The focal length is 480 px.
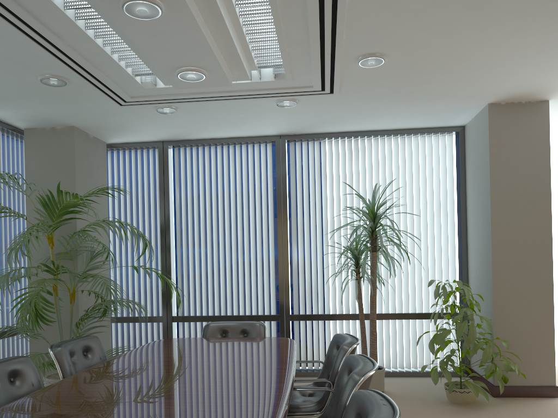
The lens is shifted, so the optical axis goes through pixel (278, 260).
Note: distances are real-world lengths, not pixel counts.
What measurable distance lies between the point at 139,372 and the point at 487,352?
3239 millimetres

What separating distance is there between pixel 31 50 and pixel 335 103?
8.95 feet

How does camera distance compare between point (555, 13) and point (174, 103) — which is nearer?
point (555, 13)

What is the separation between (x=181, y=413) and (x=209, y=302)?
398 centimetres

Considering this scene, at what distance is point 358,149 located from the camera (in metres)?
6.02

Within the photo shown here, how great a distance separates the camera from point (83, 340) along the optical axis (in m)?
4.04

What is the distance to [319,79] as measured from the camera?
4.14 metres

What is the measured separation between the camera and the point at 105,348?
605 centimetres

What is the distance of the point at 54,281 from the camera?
400 cm

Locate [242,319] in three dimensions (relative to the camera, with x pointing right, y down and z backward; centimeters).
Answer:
(-47, 76, -611)

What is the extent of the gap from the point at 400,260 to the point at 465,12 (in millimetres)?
3315

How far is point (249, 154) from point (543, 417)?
434cm

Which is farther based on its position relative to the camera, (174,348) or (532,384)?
(532,384)

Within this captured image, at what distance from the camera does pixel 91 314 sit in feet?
15.6

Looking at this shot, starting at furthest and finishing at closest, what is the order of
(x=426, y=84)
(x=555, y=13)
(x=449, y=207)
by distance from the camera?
1. (x=449, y=207)
2. (x=426, y=84)
3. (x=555, y=13)

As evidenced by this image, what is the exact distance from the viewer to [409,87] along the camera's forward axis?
4449 millimetres

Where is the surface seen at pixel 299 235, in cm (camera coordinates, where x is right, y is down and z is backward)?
(27, -31, -612)

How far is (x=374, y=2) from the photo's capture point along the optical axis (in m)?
2.95

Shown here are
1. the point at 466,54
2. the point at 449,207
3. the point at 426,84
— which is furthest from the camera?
the point at 449,207

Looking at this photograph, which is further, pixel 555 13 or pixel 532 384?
pixel 532 384

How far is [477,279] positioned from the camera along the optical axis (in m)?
5.47

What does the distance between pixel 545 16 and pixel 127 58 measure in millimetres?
2984

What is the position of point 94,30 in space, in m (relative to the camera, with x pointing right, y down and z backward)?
(-1.28, -1.60, -3.34)
